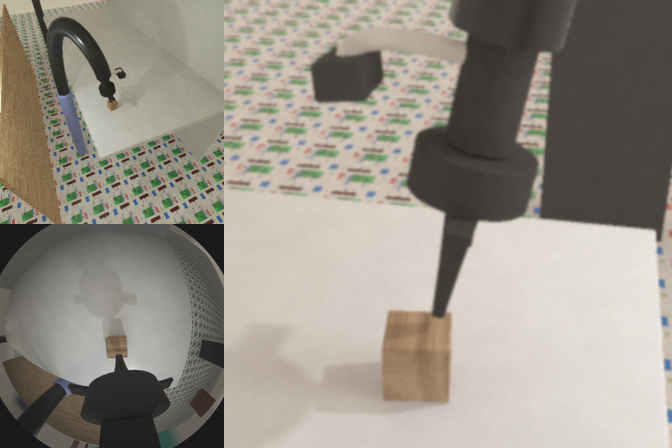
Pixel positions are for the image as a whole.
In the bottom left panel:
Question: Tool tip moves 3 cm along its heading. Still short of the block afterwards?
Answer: No.

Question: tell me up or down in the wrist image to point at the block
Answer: up

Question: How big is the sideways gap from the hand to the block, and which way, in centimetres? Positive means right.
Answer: -0.4

